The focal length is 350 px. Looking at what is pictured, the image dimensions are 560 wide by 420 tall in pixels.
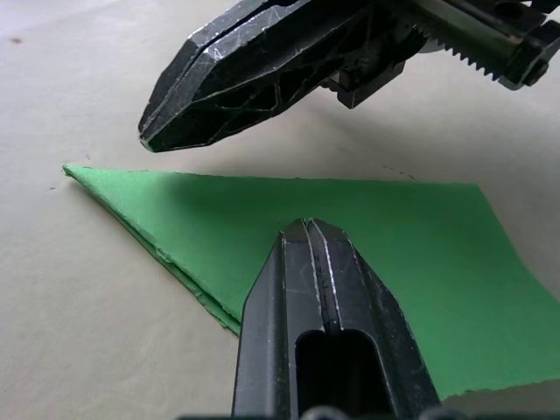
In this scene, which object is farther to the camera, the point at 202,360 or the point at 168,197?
the point at 168,197

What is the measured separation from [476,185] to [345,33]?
0.083m

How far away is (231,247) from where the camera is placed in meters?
0.098

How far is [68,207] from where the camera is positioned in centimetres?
10.0

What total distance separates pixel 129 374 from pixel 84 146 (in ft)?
0.251

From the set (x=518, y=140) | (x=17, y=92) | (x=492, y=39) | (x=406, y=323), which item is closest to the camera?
(x=406, y=323)

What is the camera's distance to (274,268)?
7.2cm

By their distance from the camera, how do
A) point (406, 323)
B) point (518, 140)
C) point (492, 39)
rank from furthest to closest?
point (518, 140) > point (492, 39) > point (406, 323)

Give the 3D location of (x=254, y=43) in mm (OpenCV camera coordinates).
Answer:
(-6, -41, 85)

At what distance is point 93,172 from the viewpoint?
10.7 cm

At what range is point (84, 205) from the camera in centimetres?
10.1

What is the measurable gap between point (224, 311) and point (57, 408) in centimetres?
4.0

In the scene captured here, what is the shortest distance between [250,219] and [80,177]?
0.054m

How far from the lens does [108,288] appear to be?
88 millimetres

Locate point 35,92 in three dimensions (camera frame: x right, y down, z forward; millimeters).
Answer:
(-91, -43, 126)

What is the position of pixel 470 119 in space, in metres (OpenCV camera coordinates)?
(0.094, -0.045, 0.170)

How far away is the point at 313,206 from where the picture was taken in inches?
4.44

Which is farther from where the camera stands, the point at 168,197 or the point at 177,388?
the point at 168,197

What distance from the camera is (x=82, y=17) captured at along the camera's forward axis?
163 mm

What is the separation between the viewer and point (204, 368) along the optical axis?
0.080 meters

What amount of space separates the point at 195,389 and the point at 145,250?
0.128 feet
